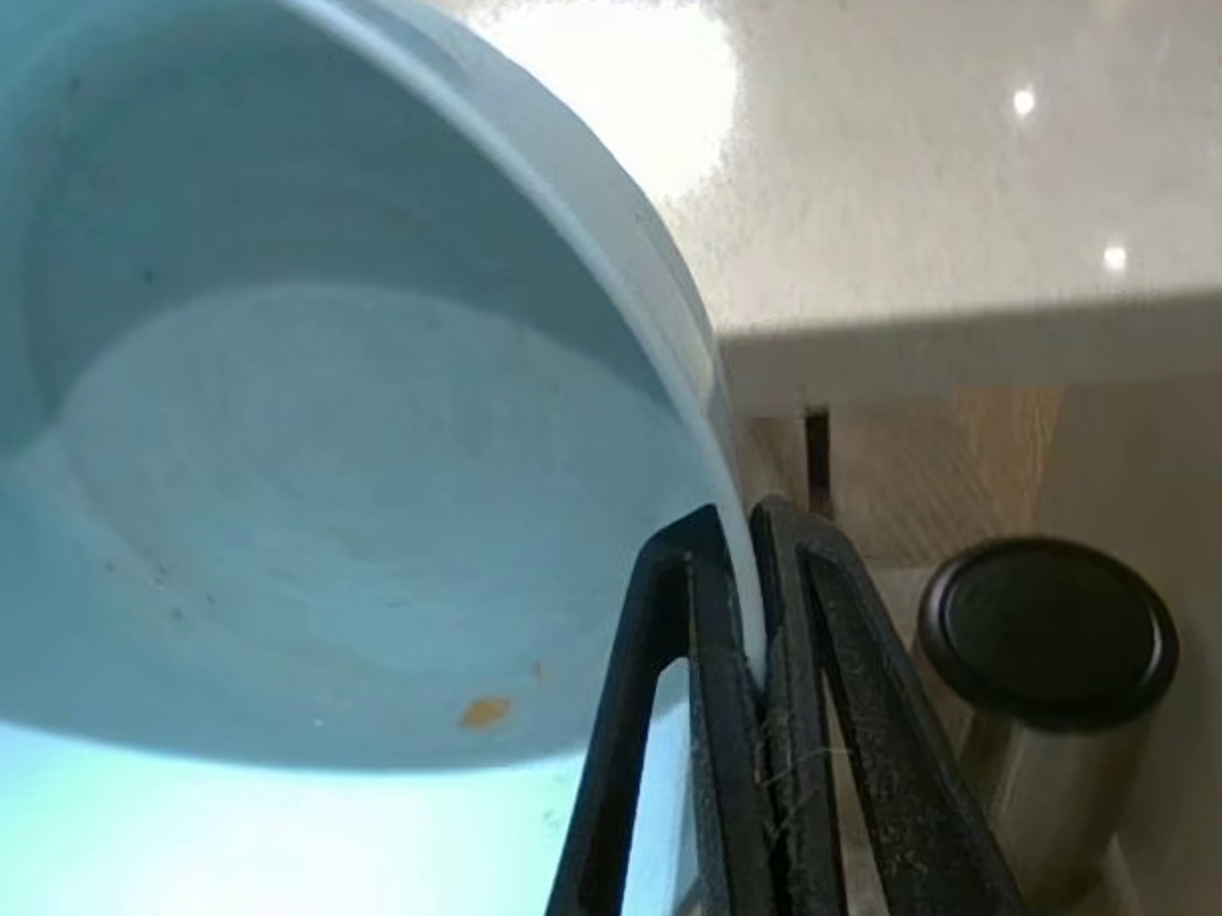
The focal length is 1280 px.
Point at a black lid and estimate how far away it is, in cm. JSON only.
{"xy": [1046, 628], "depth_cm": 101.6}
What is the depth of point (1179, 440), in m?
1.003
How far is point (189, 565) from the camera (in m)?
0.177
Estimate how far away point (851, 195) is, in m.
0.479
